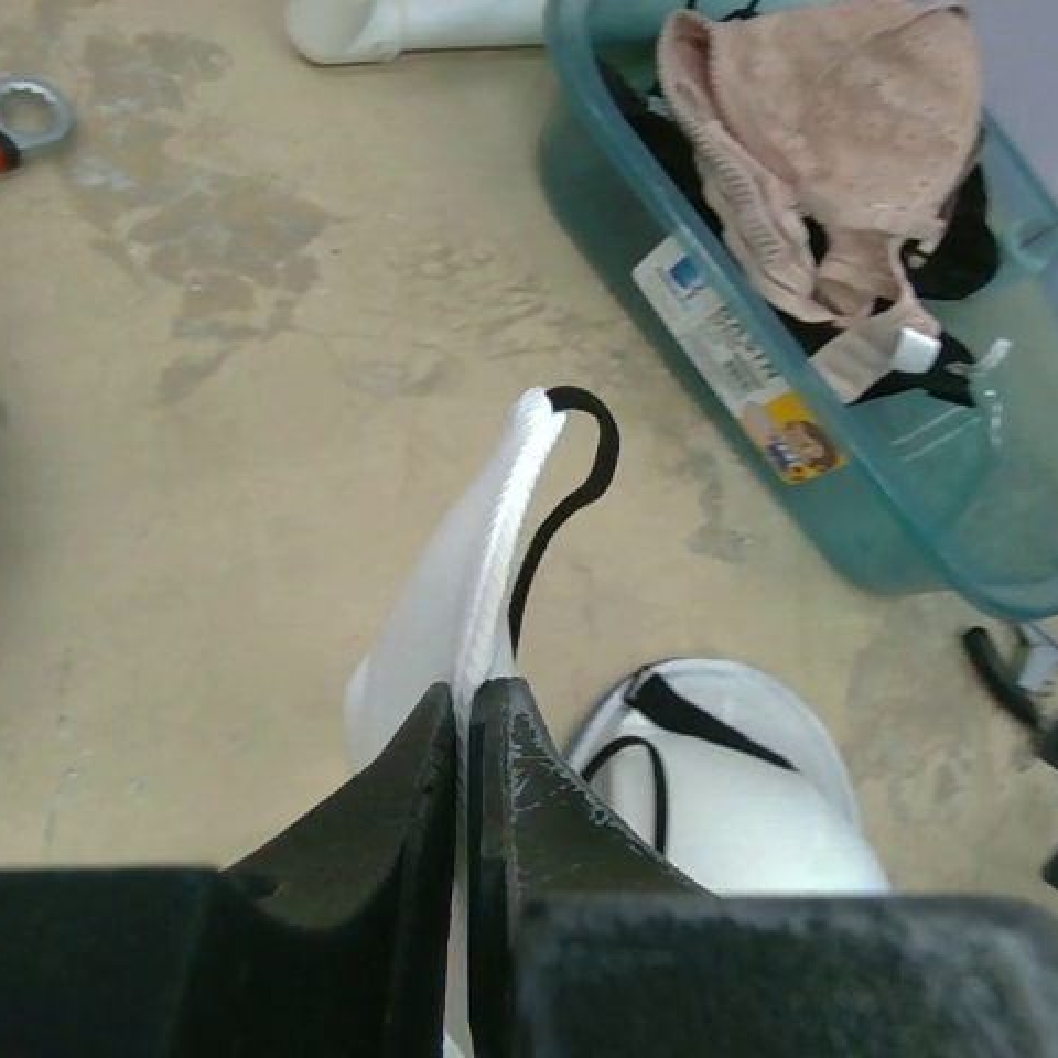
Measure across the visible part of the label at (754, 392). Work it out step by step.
Real size ≈ 12.3 cm
Opposite edges: (647, 256), (819, 474)
Size in the image = √((819 - 647)² + (474 - 256)²) = 278 px
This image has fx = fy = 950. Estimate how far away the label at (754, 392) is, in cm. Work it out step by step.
Distance from the camera = focal length · real size / size in the image = 950 · 12.3 / 278 = 42.0 cm
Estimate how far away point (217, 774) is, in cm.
32.1
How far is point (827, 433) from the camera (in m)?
0.389
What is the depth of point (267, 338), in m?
0.377
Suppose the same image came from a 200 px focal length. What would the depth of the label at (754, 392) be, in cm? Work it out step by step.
Distance from the camera = focal length · real size / size in the image = 200 · 12.3 / 278 = 8.8 cm
